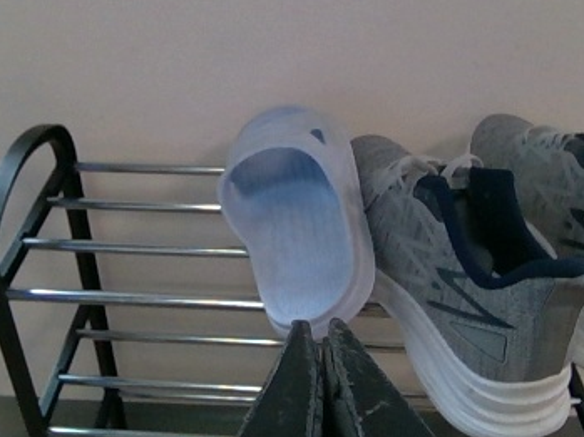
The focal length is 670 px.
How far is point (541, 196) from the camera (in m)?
0.436
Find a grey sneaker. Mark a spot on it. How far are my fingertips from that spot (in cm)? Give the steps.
Where the fingertips would meet: at (318, 340), depth ≈ 10.0 cm
Grey sneaker: at (479, 295), depth ≈ 34.0 cm
Ahead = object depth - fingertip depth = 34.0 - 10.0 = 24.0 cm
Right of the fingertips ≈ 10.1 cm
Down from the fingertips ≈ 3.1 cm
Total distance = sqrt(ahead^2 + right^2 + down^2) = sqrt(24.0^2 + 10.1^2 + 3.1^2) = 26.2 cm
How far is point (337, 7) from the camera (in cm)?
54.2
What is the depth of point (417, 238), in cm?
38.6
